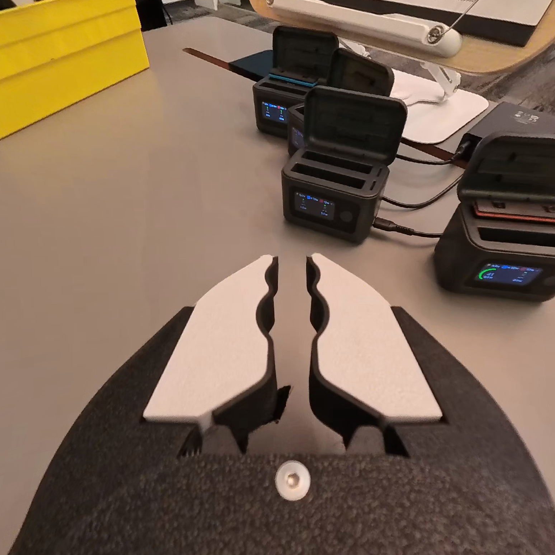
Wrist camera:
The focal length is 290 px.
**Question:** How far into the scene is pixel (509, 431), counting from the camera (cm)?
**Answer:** 5.8

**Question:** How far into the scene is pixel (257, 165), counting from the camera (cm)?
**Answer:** 31.2

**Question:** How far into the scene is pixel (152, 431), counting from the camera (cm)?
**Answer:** 6.2

